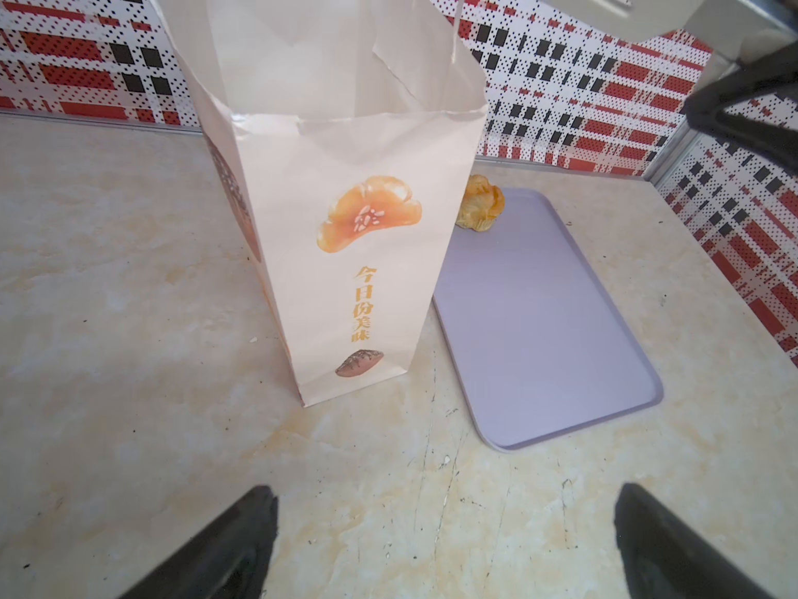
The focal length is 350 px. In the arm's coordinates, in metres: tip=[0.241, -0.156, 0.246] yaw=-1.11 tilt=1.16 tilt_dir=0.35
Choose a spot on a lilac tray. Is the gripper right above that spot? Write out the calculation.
Lilac tray: pixel (553, 368)
Where the gripper would land: (365, 574)
Error right in the picture ≈ 0.200 m
Error up in the picture ≈ 0.193 m
Picture right, in the arm's axes = (cos(yaw), sin(yaw)) = (cos(-1.11), sin(-1.11)) = (0.445, -0.896)
Picture up, in the arm's axes = (-sin(yaw), cos(yaw)) = (0.896, 0.445)
Move = error right × picture right + error up × picture up = 0.200 × (0.445, -0.896) + 0.193 × (0.896, 0.445) = (0.262, -0.093) m
Goal = tip + move = (0.241, -0.156) + (0.262, -0.093) = (0.503, -0.249) m
Length of the move = √(0.262² + (-0.093)²) = 0.278 m
Lined up (within 0.02 m)? 0.278 ≥ 0.02, so no
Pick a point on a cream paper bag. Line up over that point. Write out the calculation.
Cream paper bag: pixel (339, 98)
Where the gripper would land: (365, 574)
Error right in the picture ≈ -0.085 m
Error up in the picture ≈ 0.332 m
Picture right, in the arm's axes = (cos(yaw), sin(yaw)) = (cos(-1.11), sin(-1.11)) = (0.445, -0.896)
Picture up, in the arm's axes = (-sin(yaw), cos(yaw)) = (0.896, 0.445)
Move = error right × picture right + error up × picture up = -0.085 × (0.445, -0.896) + 0.332 × (0.896, 0.445) = (0.260, 0.224) m
Goal = tip + move = (0.241, -0.156) + (0.260, 0.224) = (0.501, 0.068) m
Length of the move = √(0.260² + 0.224²) = 0.343 m
Lined up to begin with (within 0.02 m)? 0.343 ≥ 0.02, so no
